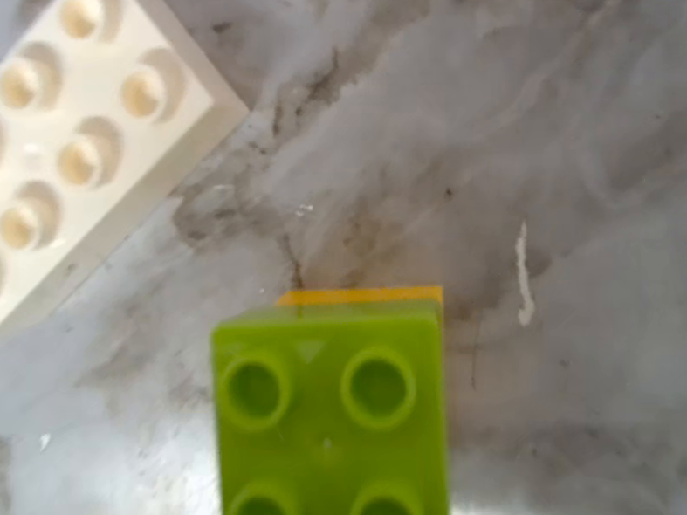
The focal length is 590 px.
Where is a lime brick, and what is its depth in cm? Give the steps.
Pixel: (330, 438)
Endpoints: (217, 437), (446, 428)
Apparent span = sqrt((446 - 217)^2 + (437 - 428)^2) = 229 px
Actual span: about 3.1 cm
Depth = focal length * actual span / apparent span = 590 * 3.1 / 229 = 8.0 cm
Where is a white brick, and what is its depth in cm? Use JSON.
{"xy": [59, 147], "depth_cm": 10.1}
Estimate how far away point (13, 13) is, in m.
0.123
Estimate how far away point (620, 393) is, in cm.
11.2
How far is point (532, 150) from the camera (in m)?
0.109
